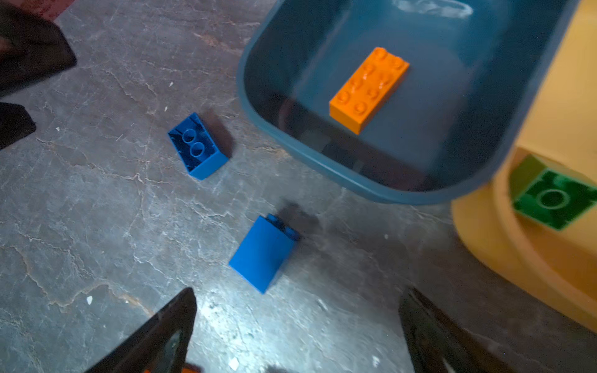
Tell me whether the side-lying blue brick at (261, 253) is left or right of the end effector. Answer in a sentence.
The side-lying blue brick at (261, 253) lies to the gripper's left.
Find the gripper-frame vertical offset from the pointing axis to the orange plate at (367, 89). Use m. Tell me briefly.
Go 0.073 meters up.
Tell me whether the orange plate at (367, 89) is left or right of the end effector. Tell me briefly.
The orange plate at (367, 89) lies to the gripper's right.
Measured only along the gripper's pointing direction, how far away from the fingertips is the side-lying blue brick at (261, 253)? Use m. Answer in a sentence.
The along-axis distance from the fingertips to the side-lying blue brick at (261, 253) works out to 0.047 meters.
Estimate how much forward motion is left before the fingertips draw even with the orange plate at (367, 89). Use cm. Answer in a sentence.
Measured along the approach axis, the fingertips are short of the orange plate at (367, 89) by 11.9 centimeters.
